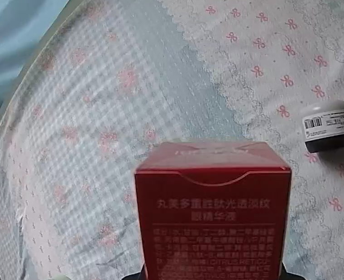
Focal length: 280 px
How far away from the viewer does the red box seen at column 213, row 256 sit? Answer in metres. A rough figure will do.
0.07 m
How far does the camera sit from the point at column 331, row 117? Answer in metres. A rough figure will do.
0.23 m
For the point at column 219, row 219 and the point at column 308, row 221, which is farther from the camera?
the point at column 308, row 221
Which is farther out, the point at column 279, row 86 or the point at column 47, row 230?
the point at column 47, row 230
Please tell me the depth of the point at column 85, row 100 as seen from the camera. Answer in metres. A rough figure will do.
0.50 m
For this image, determine the depth of the point at column 167, row 88. Answer in metres. A rough figure will do.
0.40 m
